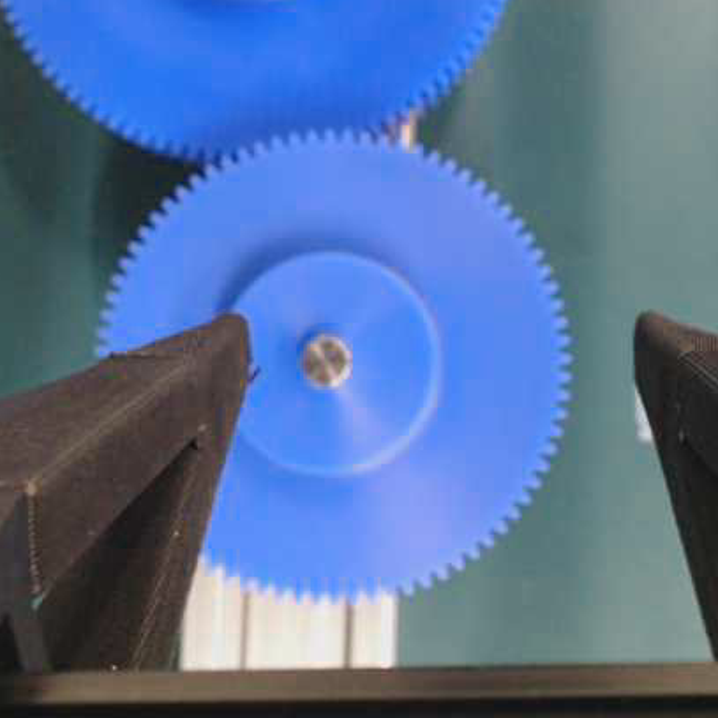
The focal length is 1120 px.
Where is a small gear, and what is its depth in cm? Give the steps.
Pixel: (397, 299)
Endpoints: (245, 154), (457, 567)
Size in the image = sqrt((457 - 245)^2 + (567 - 154)^2) = 464 px
Physical size: about 12.0 cm
Distance from the camera = focal length * physical size / size in the image = 1120 * 12.0 / 464 = 29.0 cm
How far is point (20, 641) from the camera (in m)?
0.10
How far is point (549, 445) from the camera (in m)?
0.29
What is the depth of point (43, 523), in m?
0.10
